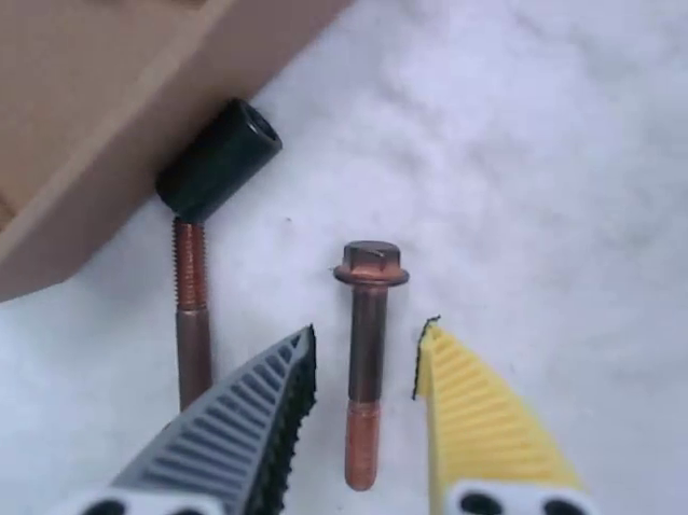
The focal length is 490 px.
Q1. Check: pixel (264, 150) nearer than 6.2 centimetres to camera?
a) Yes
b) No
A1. b

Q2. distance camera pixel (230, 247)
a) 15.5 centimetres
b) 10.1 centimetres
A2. a

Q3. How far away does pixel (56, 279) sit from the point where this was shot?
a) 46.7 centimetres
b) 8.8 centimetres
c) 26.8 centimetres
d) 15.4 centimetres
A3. d

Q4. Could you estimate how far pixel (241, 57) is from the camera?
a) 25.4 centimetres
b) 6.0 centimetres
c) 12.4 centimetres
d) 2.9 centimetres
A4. c

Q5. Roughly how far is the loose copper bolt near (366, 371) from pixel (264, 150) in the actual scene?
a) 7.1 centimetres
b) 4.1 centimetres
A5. a

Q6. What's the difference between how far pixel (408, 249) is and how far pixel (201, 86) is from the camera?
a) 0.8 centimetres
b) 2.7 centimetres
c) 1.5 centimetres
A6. b

